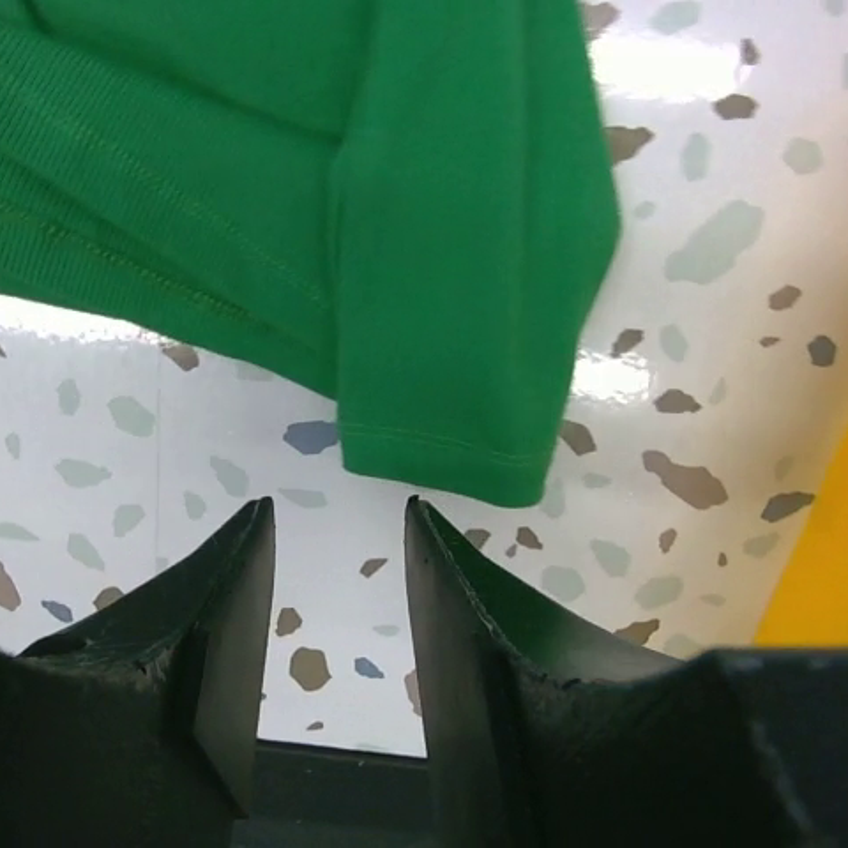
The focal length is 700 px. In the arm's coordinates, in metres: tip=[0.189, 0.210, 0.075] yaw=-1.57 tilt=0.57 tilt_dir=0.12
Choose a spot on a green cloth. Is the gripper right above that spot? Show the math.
Green cloth: at (348, 195)
Where the gripper would land: (353, 445)
Error right in the picture ≈ 0.000 m
Error up in the picture ≈ 0.067 m
Picture right, in the arm's axes = (cos(yaw), sin(yaw)) = (cos(-1.57), sin(-1.57)) = (0.001, -1.000)
Picture up, in the arm's axes = (-sin(yaw), cos(yaw)) = (1.000, 0.001)
Move = error right × picture right + error up × picture up = 0.000 × (0.001, -1.000) + 0.067 × (1.000, 0.001) = (0.067, 0.000) m
Goal = tip + move = (0.189, 0.210) + (0.067, 0.000) = (0.256, 0.210) m
Distance to move = √(0.067² + 0.000²) = 0.067 m
Lined up (within 0.02 m)? 0.067 ≥ 0.02, so no
